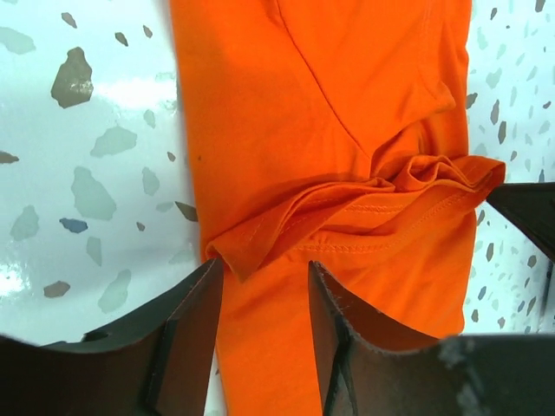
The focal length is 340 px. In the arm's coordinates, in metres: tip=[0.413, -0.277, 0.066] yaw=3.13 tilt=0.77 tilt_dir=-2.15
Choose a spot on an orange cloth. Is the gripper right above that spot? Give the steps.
Orange cloth: pixel (326, 117)
Where the gripper would land: (243, 250)
Error right in the image ~ 0.054 m
Error up in the image ~ 0.067 m
Image right, in the arm's axes = (cos(yaw), sin(yaw)) = (cos(3.13), sin(3.13)) = (-1.000, 0.012)
Image up, in the arm's axes = (-sin(yaw), cos(yaw)) = (-0.012, -1.000)
Move = error right * image right + error up * image up = 0.054 * (-1.000, 0.012) + 0.067 * (-0.012, -1.000) = (-0.055, -0.066) m
Target = tip + move = (0.413, -0.277) + (-0.055, -0.066) = (0.358, -0.343) m
Distance to move = sqrt((-0.055)**2 + (-0.066)**2) = 0.086 m
Lined up (within 0.02 m)? 0.086 >= 0.02, so no
